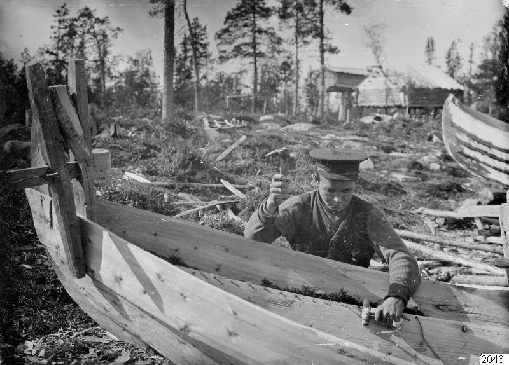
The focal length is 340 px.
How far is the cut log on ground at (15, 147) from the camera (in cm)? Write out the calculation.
Opposite edges: (3, 147), (30, 144)
Actual size: about 33.4 cm
Size in pixels = sqrt((30 - 3)^2 + (147 - 144)^2) = 27 px
Distance from the camera = focal length * actual size / size in pixels = 340 * 33.4 / 27 = 420.6 cm
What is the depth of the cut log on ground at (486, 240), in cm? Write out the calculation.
Opposite edges: (473, 237), (503, 241)
Actual size: about 37.1 cm
Size in pixels = sqrt((503 - 473)^2 + (241 - 237)^2) = 30 px
Distance from the camera = focal length * actual size / size in pixels = 340 * 37.1 / 30 = 420.5 cm
